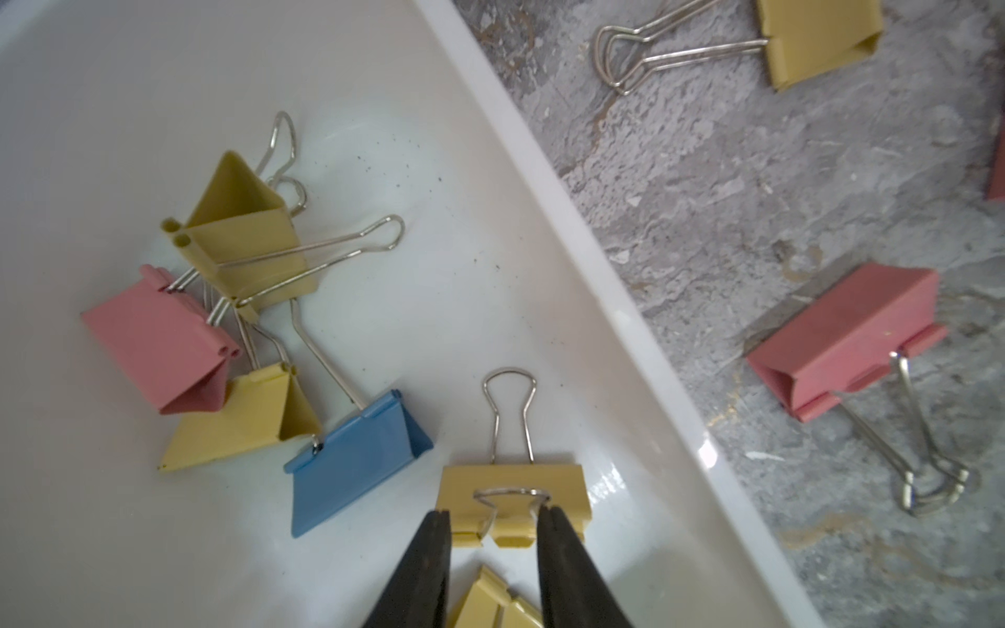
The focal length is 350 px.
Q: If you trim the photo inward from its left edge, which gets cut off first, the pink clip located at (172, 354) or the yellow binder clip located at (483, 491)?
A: The pink clip
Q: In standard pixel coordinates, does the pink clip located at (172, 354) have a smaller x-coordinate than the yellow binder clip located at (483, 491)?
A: Yes
